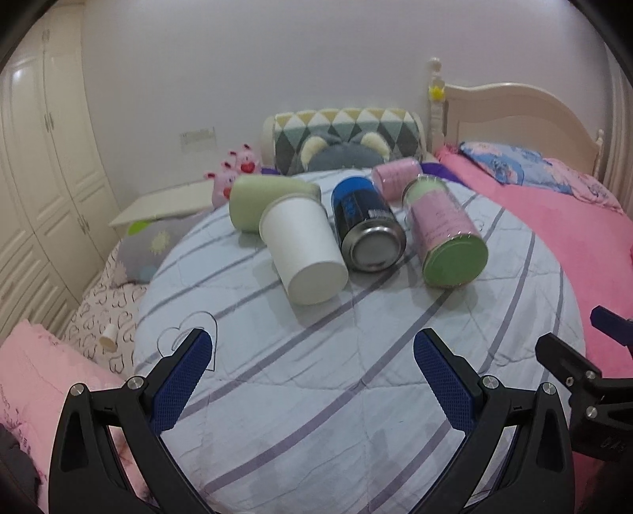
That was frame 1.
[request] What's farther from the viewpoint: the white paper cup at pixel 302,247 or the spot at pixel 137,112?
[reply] The spot at pixel 137,112
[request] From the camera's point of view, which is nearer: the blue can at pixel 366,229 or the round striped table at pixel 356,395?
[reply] The round striped table
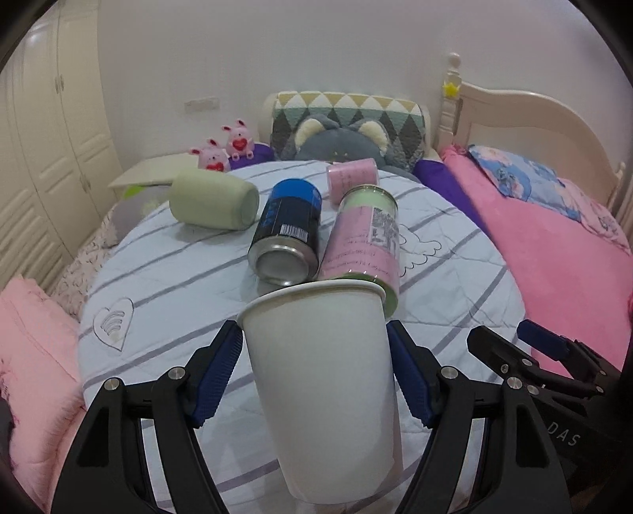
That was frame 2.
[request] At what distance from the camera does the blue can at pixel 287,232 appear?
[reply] 0.203 meters
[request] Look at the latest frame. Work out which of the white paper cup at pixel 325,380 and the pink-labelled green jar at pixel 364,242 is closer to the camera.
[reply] The white paper cup
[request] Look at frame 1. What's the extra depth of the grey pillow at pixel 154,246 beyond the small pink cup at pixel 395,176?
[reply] 0.597 meters
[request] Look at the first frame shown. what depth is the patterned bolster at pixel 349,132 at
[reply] 0.936 meters
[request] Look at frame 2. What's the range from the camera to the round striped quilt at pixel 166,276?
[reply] 0.239 meters
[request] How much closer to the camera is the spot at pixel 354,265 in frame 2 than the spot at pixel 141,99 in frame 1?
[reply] 0.808 meters
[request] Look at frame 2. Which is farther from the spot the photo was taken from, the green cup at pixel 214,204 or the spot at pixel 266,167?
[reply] The spot at pixel 266,167
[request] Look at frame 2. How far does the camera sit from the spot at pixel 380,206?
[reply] 0.219 meters
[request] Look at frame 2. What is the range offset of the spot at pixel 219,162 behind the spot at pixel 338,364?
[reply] 0.578 meters
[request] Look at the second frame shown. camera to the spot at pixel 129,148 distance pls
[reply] 1.319 meters
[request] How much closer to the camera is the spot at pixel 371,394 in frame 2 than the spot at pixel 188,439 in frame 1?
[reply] 0.039 meters
